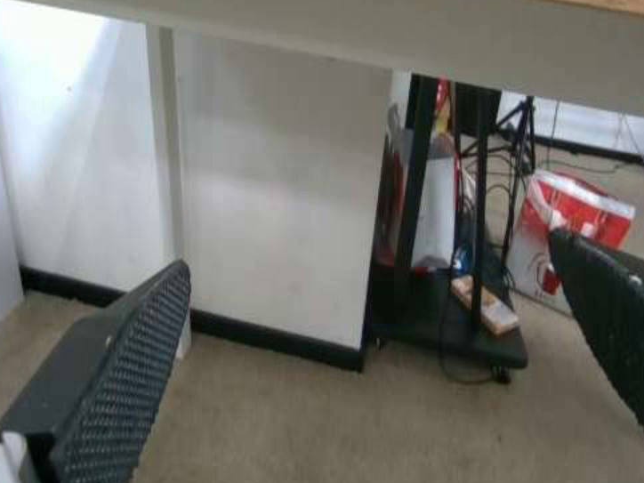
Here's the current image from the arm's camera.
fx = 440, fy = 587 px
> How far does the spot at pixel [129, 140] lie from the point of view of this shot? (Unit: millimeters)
958
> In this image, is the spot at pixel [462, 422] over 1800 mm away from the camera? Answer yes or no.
no
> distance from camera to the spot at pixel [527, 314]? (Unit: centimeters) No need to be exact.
131
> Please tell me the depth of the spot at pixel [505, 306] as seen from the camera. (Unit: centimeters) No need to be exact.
115
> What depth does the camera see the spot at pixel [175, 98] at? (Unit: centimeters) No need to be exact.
82
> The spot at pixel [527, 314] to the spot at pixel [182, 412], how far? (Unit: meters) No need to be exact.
1.00
